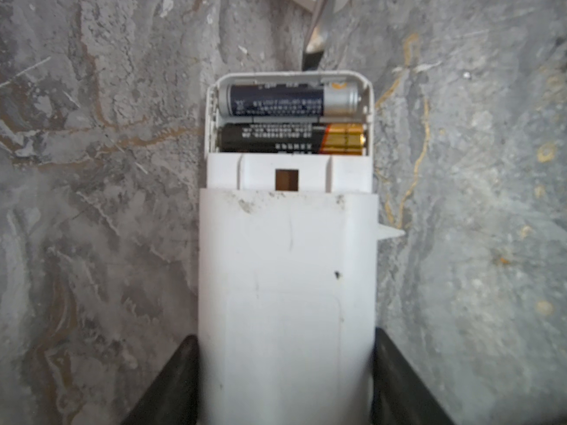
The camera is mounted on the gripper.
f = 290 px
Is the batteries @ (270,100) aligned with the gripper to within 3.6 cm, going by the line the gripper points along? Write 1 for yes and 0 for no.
0
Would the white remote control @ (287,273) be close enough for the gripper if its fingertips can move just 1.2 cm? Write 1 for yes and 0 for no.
0
